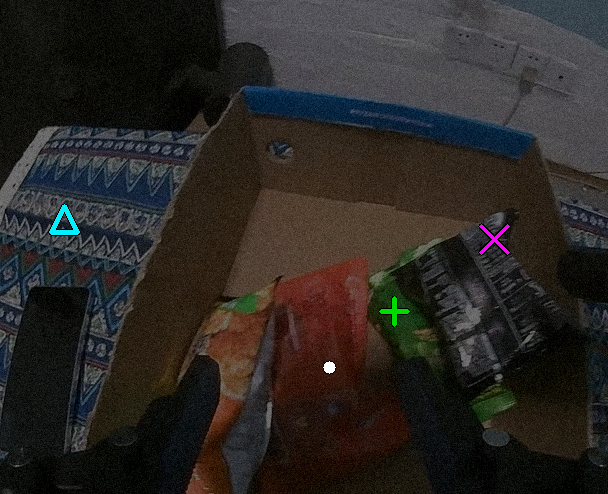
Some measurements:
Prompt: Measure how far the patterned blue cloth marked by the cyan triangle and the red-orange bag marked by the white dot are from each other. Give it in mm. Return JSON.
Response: {"estimate_mm": 296}

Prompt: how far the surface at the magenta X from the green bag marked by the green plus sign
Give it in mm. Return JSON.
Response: {"estimate_mm": 78}

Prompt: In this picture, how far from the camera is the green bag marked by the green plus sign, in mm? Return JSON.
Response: {"estimate_mm": 231}

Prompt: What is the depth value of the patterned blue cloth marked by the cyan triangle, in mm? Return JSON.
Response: {"estimate_mm": 327}

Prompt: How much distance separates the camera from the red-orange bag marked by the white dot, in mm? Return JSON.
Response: {"estimate_mm": 223}

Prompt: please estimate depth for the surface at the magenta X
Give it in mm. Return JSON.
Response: {"estimate_mm": 189}

